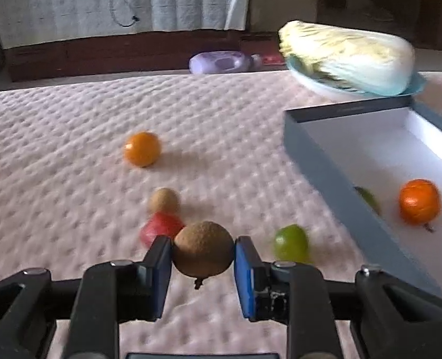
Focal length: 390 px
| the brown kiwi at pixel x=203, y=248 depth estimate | 14.4 cm. |
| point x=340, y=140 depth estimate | 40.5 cm. |
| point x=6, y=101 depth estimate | 49.3 cm. |
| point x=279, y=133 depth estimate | 43.0 cm. |
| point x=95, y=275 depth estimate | 9.7 cm. |
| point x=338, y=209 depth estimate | 30.9 cm. |
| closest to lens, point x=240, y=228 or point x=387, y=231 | Point x=387, y=231. |
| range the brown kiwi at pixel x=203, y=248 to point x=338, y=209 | 19.4 cm. |
